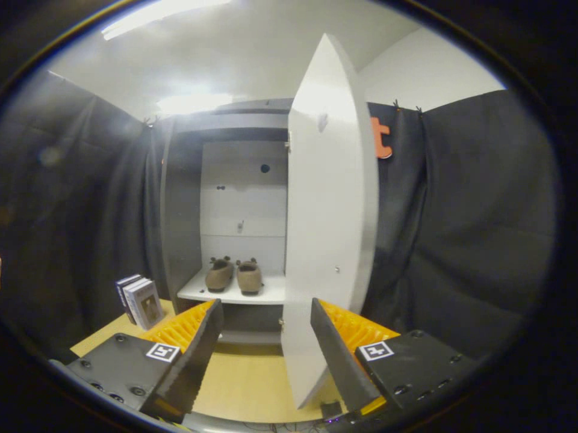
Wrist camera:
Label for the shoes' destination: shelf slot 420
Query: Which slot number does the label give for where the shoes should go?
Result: Slot 420
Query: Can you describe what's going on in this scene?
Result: A robot gripper with black and yellow fingers is facing a cabinet with its white door swung open. A pair of brown shoes sits on a shelf inside, and some books stand on the wooden surface to the left. Dark curtains hang around the area, with bright lights overhead.
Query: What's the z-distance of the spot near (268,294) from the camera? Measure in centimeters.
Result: approximately 54.0cm
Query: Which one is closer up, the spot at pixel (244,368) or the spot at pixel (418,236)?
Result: the spot at pixel (244,368)
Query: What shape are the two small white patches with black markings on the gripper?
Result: Roughly square
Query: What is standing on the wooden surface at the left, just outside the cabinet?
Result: Those are books standing upright.
